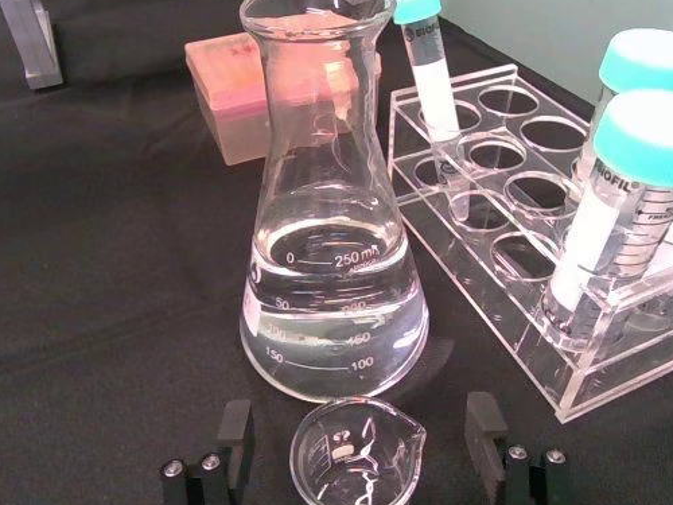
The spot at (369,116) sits 7 in from the camera.
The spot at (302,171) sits 7 in from the camera.
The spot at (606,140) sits 6 in from the camera.
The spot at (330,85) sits 6 in from the camera.
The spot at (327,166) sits 7 in from the camera.
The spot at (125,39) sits 20 in from the camera.
